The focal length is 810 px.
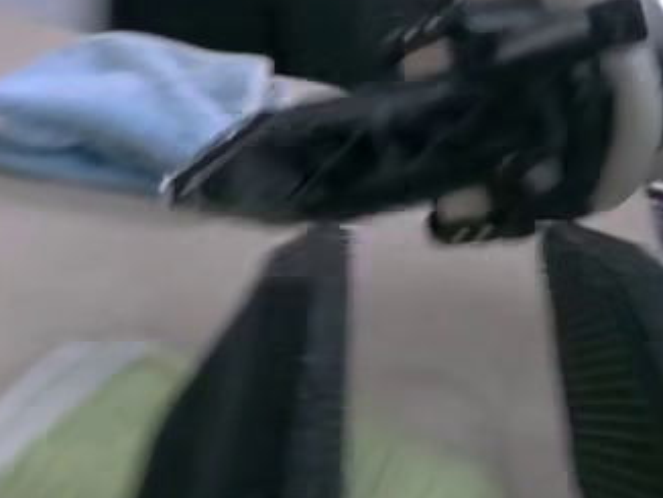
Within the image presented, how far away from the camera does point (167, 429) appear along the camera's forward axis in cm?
7.1

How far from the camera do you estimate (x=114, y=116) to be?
0.397m

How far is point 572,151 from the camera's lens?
203 millimetres

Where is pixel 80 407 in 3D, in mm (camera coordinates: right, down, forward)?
(-76, 48, 250)

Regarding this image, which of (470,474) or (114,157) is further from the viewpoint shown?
(114,157)

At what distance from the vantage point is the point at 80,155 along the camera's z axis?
0.411 meters

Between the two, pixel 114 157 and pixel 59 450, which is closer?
pixel 59 450

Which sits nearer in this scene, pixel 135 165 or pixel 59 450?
pixel 59 450

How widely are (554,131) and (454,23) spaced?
3.8 centimetres

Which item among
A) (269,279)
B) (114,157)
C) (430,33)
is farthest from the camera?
(114,157)

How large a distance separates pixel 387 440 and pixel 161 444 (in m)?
0.198

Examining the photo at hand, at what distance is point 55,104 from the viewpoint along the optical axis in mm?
398

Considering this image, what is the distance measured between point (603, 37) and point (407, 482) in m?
0.141

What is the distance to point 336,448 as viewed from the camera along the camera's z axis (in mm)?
66

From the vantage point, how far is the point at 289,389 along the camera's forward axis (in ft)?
0.221

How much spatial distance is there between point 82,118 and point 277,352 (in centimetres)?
35.5

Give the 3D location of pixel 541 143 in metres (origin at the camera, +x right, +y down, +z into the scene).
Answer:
(0.053, -0.027, 0.199)

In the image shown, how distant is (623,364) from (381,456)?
189 millimetres

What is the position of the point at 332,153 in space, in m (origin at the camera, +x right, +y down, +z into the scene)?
(0.000, -0.022, 0.179)

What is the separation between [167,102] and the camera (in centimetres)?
41.0

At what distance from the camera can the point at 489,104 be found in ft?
0.629

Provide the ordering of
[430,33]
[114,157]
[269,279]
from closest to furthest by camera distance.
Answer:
[269,279] → [430,33] → [114,157]

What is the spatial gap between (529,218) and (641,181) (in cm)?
3.7
